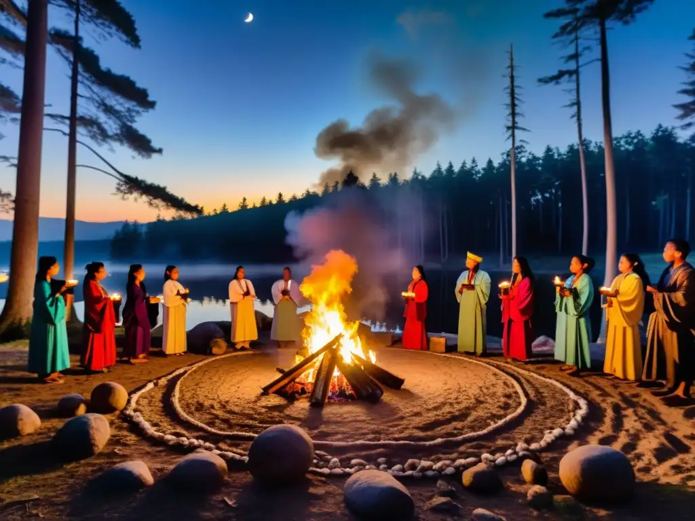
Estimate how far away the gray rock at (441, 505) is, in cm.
393.9
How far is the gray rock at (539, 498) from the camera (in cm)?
398.8
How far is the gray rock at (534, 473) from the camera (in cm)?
437.1
